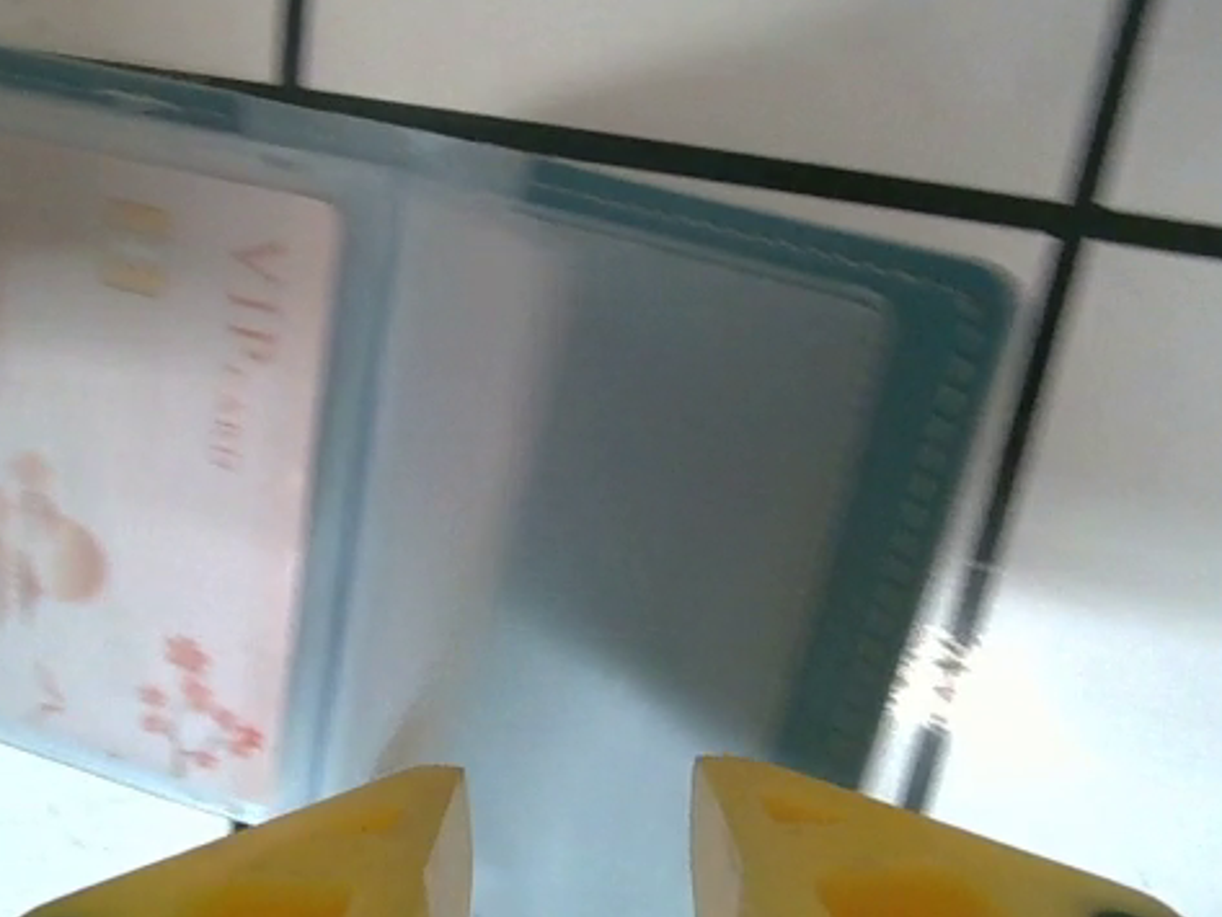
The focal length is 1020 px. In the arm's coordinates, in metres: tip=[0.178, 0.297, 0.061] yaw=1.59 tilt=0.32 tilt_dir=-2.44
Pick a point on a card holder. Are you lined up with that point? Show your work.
Card holder: pixel (399, 445)
Spot straight below the gripper: (625, 689)
Gap right in the image ≈ -0.031 m
Gap up in the image ≈ 0.026 m
Image right, in the arm's axes = (cos(yaw), sin(yaw)) = (cos(1.59), sin(1.59)) = (-0.019, 1.000)
Image up, in the arm's axes = (-sin(yaw), cos(yaw)) = (-1.000, -0.019)
Move = gap right × image right + gap up × image up = -0.031 × (-0.019, 1.000) + 0.026 × (-1.000, -0.019) = (-0.025, -0.031) m
New position = tip + move = (0.178, 0.297) + (-0.025, -0.031) = (0.153, 0.266) m
Length of the move = √((-0.025)² + (-0.031)²) = 0.040 m
Lined up (within 0.02 m)? 0.040 ≥ 0.02, so no
